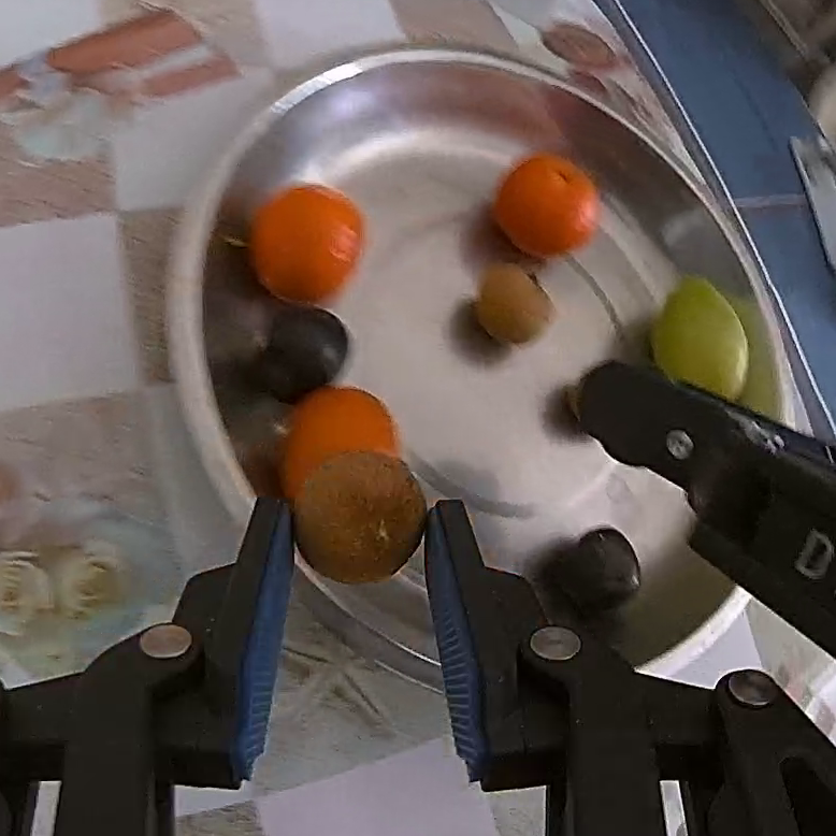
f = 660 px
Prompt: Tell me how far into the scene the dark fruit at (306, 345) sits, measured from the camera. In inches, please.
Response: 7.1in

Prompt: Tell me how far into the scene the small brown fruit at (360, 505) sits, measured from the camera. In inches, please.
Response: 4.4in

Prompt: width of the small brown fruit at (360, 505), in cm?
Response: 2.3cm

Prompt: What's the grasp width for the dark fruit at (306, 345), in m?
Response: 0.022m

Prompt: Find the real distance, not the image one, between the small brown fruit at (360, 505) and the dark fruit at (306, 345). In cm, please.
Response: 7.6cm

